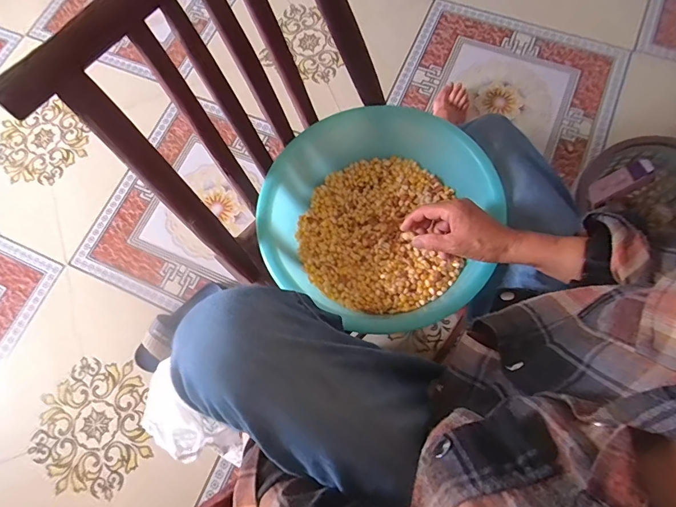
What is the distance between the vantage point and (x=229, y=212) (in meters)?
1.04

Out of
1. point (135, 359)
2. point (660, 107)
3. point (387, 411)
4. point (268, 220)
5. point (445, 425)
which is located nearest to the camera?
point (445, 425)

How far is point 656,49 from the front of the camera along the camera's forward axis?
119.8 cm

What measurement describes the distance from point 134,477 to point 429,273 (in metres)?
0.77

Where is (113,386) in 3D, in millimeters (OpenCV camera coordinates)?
(-512, 304, 915)

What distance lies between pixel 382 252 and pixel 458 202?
161 millimetres

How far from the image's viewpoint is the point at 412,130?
616 mm

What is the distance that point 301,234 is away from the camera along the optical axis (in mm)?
641

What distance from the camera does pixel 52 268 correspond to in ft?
3.33

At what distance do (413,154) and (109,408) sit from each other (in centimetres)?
84.8

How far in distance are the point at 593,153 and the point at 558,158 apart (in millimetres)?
93

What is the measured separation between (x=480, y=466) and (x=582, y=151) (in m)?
1.09

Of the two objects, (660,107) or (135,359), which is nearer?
(135,359)

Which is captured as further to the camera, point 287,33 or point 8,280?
point 287,33

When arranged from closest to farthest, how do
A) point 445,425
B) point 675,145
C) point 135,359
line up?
point 445,425, point 675,145, point 135,359

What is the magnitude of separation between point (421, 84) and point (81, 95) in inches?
38.47

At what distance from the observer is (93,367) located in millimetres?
934

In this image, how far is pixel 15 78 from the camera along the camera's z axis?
0.36m

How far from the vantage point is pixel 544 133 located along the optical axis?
110.6 centimetres

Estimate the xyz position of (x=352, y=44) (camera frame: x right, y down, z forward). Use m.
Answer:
(0.020, -0.293, 0.562)

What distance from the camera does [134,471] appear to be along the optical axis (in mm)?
853

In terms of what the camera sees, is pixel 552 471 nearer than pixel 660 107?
Yes

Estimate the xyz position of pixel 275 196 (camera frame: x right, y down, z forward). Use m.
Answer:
(-0.095, -0.086, 0.606)
